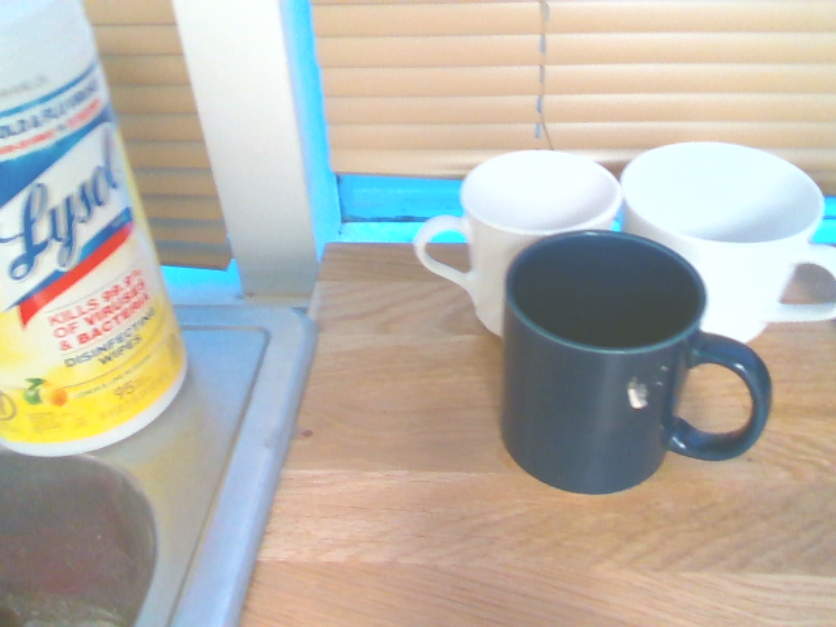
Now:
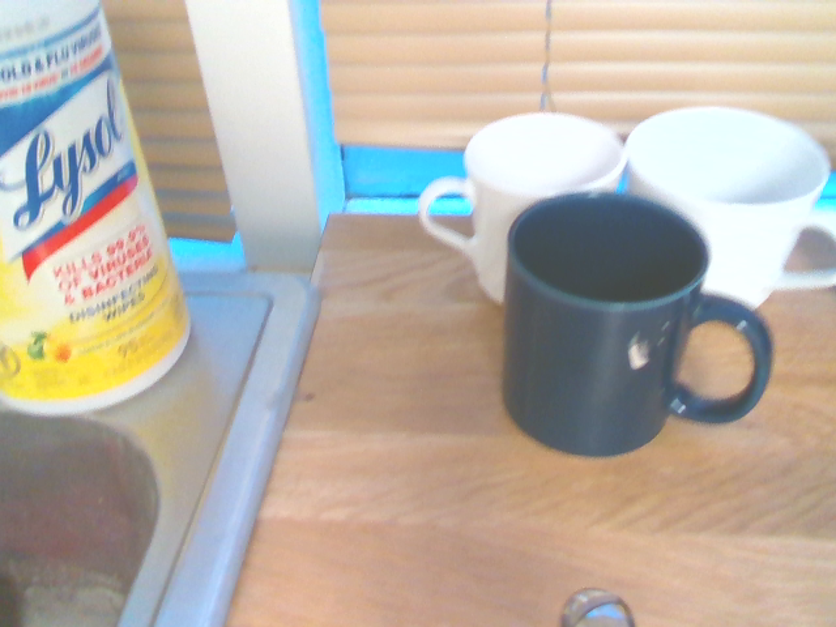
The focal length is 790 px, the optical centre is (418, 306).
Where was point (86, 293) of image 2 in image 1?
[82, 339]
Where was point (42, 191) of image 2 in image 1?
[38, 242]
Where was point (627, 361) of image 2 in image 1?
[626, 403]
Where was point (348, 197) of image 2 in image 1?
[344, 221]
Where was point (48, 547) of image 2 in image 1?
[47, 585]
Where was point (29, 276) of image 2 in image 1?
[25, 324]
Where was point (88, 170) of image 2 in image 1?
[84, 219]
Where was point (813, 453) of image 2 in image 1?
[811, 488]
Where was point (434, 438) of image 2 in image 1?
[433, 475]
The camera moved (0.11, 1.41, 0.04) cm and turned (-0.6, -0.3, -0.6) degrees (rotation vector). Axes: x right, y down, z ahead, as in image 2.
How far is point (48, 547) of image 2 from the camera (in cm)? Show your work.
Match in image 1: (47, 585)
Lens distortion: small
Without the rotation = (47, 585) rotated by (0.6, 0.3, 0.6) degrees = (51, 571)
Parallax in y = 571 − 547 = 24 px
Pixels from centre = 571 − 306 = 265 px
Depth = (focal length × move down − pixels from centre × move ahead) / parallax = (790 × 1.41 − 265 × 0.04) / 24 = (1113.9 − 10.6) / 24 = 1103.3 / 24 = 46.0 cm
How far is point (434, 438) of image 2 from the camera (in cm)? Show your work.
Match in image 1: (433, 475)
Lens distortion: small
Without the rotation = (433, 475) rotated by (0.6, 0.3, 0.6) degrees = (435, 467)
Parallax in y = 467 − 438 = 29 px
Pixels from centre = 467 − 306 = 161 px
Depth = (focal length × move down − pixels from centre × move ahead) / parallax = (790 × 1.41 − 161 × 0.04) / 29 = (1113.9 − 6.44) / 29 = 1107.46 / 29 = 38.2 cm
